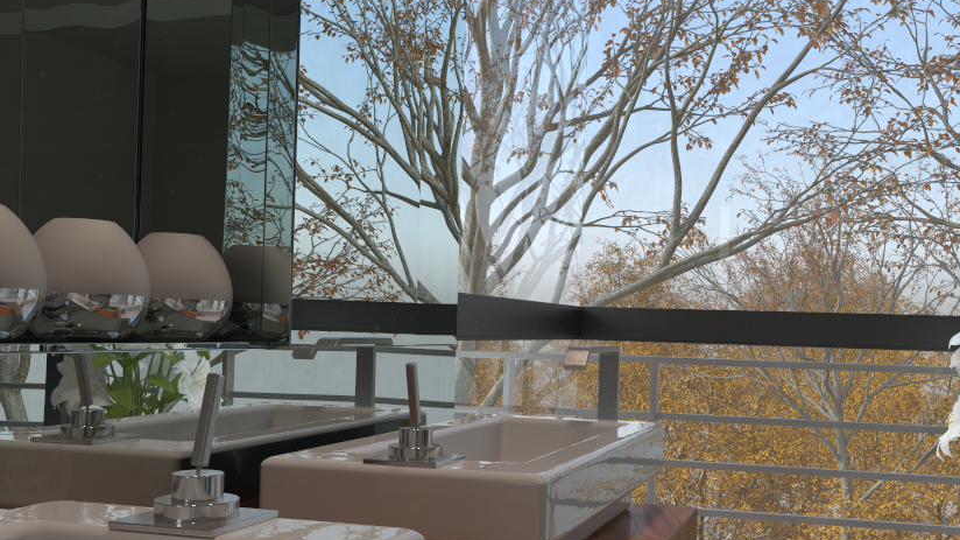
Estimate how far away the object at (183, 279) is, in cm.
128.1
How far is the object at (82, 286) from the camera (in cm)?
112.8
